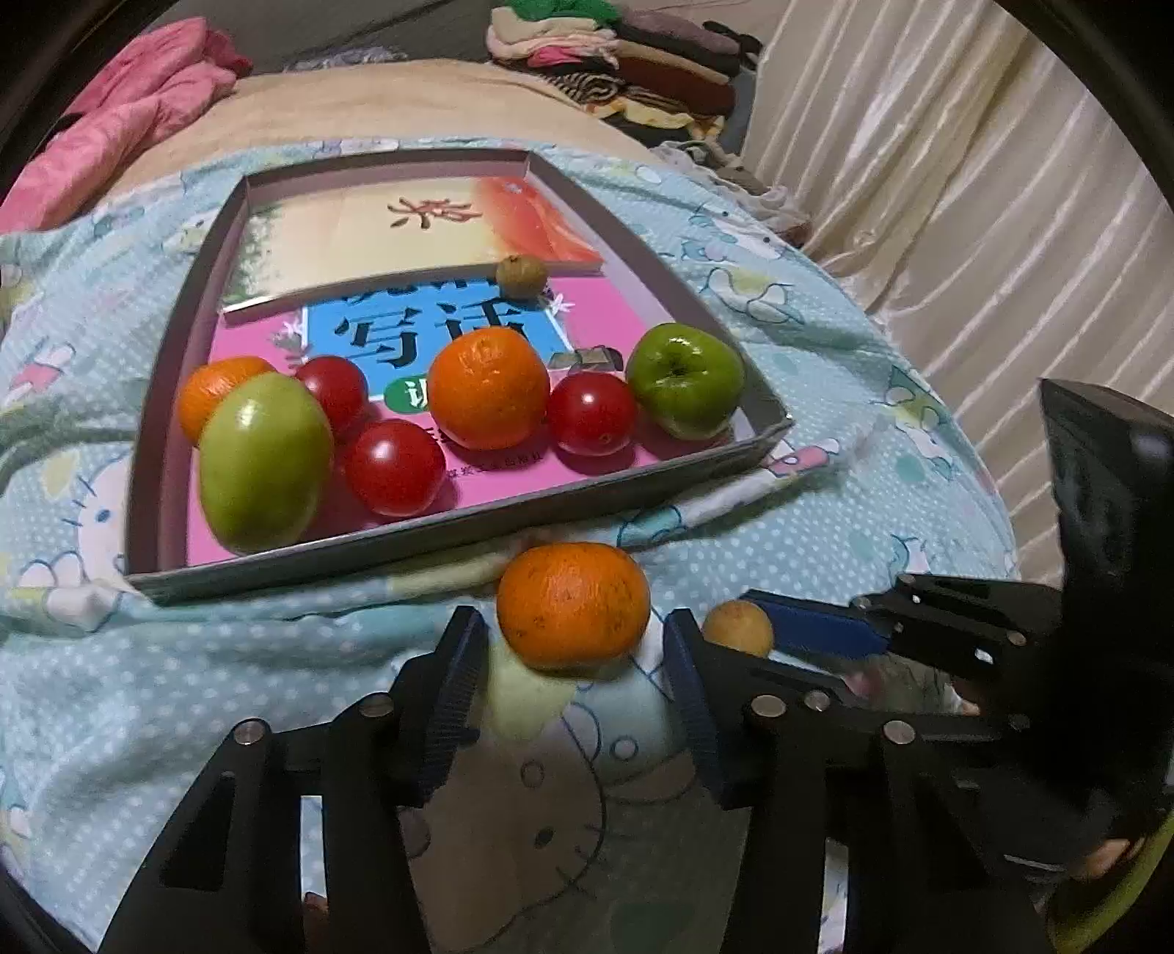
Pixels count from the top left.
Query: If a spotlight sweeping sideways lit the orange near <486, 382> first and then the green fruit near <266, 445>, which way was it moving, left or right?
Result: left
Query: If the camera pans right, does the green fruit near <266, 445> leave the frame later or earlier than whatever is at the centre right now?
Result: earlier
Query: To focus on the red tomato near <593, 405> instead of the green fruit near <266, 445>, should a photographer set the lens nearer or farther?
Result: farther
